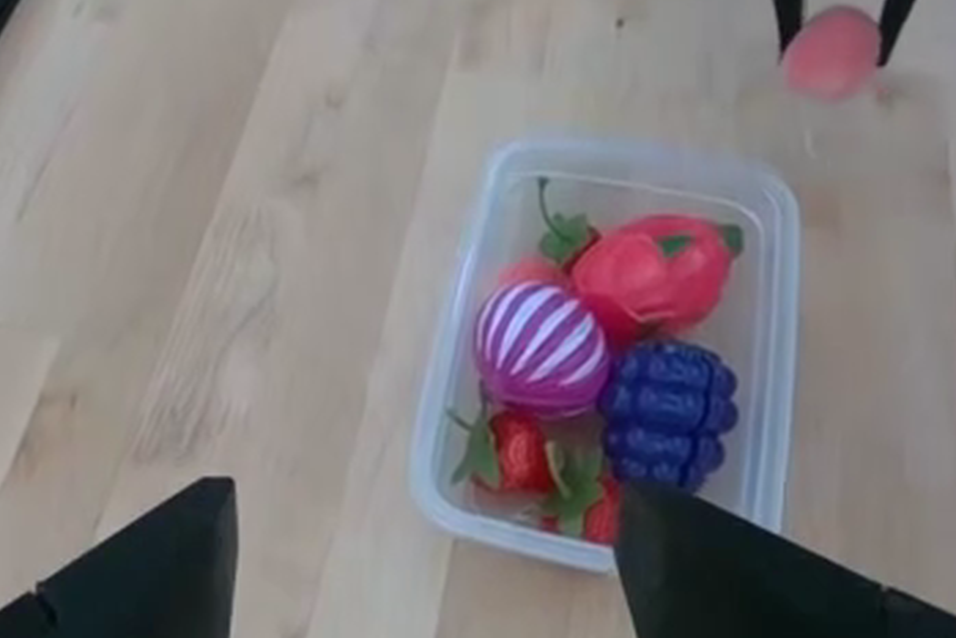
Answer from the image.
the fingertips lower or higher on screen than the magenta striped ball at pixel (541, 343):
Lower
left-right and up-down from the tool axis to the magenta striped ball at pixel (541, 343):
Right by 2 inches and down by 2 inches
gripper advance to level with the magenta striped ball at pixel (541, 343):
8 inches
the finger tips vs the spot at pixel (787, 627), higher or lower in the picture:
Higher
